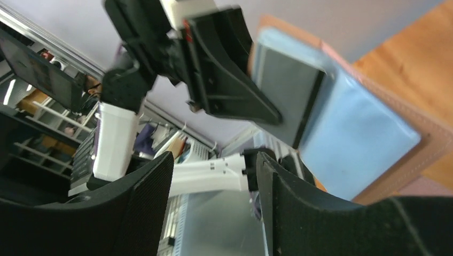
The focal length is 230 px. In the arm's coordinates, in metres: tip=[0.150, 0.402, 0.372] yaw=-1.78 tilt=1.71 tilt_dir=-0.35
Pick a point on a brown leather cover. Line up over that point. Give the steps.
Brown leather cover: at (435, 146)
Spot straight below the gripper: below the image
Error right in the image ≈ 0.101 m
Error up in the image ≈ -0.015 m (measured in the arm's xy plane; from this camera angle, the point appears above the landing spot)
Image right, in the arm's axes = (cos(yaw), sin(yaw)) = (cos(-1.78), sin(-1.78)) = (-0.208, -0.978)
Image up, in the arm's axes = (-sin(yaw), cos(yaw)) = (0.978, -0.208)
Move = error right × image right + error up × image up = 0.101 × (-0.208, -0.978) + (-0.015) × (0.978, -0.208) = (-0.036, -0.096) m
Target = tip + move = (0.150, 0.402) + (-0.036, -0.096) = (0.114, 0.306) m
Length of the move = √((-0.036)² + (-0.096)²) = 0.103 m
Lined up already (within 0.02 m)? 0.103 ≥ 0.02, so no
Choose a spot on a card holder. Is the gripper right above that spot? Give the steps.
Card holder: at (398, 170)
Spot straight below the gripper: below the image
Error right in the image ≈ 0.081 m
Error up in the image ≈ -0.010 m (measured in the arm's xy plane; from this camera angle, the point appears above the landing spot)
Image right, in the arm's axes = (cos(yaw), sin(yaw)) = (cos(-1.78), sin(-1.78)) = (-0.208, -0.978)
Image up, in the arm's axes = (-sin(yaw), cos(yaw)) = (0.978, -0.208)
Move = error right × image right + error up × image up = 0.081 × (-0.208, -0.978) + (-0.010) × (0.978, -0.208) = (-0.027, -0.077) m
Target = tip + move = (0.150, 0.402) + (-0.027, -0.077) = (0.123, 0.325) m
Length of the move = √((-0.027)² + (-0.077)²) = 0.082 m
Lined up (within 0.02 m)? 0.082 ≥ 0.02, so no
